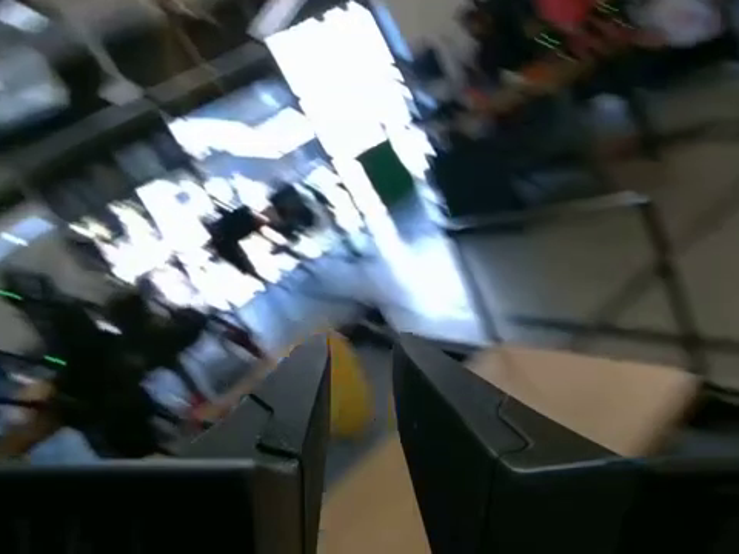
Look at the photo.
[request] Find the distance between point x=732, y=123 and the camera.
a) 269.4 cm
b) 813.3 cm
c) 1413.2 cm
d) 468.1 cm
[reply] a
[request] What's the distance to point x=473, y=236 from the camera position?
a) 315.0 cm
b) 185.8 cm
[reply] a
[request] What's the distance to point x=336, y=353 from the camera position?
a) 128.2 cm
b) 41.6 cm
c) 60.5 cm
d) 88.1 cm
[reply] c
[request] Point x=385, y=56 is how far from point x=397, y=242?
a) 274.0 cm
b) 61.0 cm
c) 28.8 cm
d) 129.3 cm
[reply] d
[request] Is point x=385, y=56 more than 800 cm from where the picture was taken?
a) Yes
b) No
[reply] b
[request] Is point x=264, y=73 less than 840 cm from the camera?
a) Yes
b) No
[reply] a
